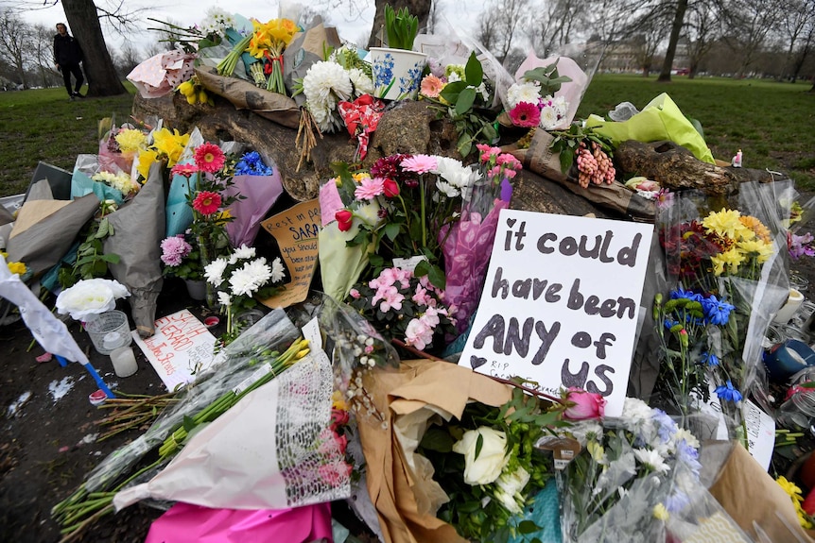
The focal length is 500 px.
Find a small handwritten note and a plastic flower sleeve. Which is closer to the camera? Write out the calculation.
Small handwritten note: pixel (295, 249), depth: about 119.9 cm
Plastic flower sleeve: pixel (200, 393), depth: about 86.1 cm
Comparison: 86.1 < 119.9
Closer: plastic flower sleeve
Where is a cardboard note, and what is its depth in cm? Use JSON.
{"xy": [561, 302], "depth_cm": 84.9}
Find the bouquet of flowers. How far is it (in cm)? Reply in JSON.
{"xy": [721, 292], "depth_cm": 95.0}
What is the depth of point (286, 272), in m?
1.225
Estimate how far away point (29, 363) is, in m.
1.072
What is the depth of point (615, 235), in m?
0.848
